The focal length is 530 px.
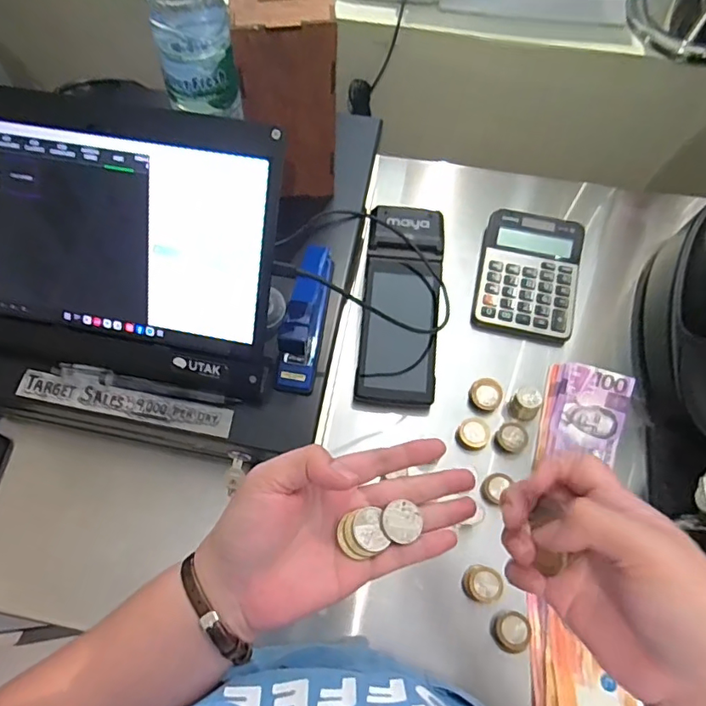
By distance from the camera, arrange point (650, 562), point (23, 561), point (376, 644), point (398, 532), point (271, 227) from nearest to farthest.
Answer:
point (650, 562) < point (398, 532) < point (271, 227) < point (23, 561) < point (376, 644)

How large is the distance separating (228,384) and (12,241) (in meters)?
0.209

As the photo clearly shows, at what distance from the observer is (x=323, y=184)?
51.8cm

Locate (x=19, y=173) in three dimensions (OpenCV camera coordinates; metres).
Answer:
(-0.254, -0.136, 0.393)

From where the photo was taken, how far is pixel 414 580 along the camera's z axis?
68.3 centimetres

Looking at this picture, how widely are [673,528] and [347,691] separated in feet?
0.568

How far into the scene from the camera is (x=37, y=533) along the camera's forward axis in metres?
0.520

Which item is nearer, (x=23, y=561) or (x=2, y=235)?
(x=2, y=235)

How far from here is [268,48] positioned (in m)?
0.398

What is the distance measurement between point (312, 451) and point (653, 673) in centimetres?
18.4

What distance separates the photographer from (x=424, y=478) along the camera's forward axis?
322mm

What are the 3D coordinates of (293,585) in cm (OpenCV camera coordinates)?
(-3.2, 12.6, 27.7)

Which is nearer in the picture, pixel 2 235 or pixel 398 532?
pixel 398 532

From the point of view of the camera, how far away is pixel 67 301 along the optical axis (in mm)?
425

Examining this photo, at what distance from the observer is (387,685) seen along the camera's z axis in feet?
0.870

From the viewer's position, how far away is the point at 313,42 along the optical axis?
0.400 m

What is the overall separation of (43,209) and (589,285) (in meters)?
0.858

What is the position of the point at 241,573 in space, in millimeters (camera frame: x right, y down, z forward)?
(-58, 116, 268)

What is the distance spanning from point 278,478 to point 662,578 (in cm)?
17.7

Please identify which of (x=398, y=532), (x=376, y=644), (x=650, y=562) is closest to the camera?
(x=650, y=562)

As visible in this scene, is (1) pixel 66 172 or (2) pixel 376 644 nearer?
(1) pixel 66 172

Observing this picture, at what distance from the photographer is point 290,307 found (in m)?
0.443

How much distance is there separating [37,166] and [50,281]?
89mm
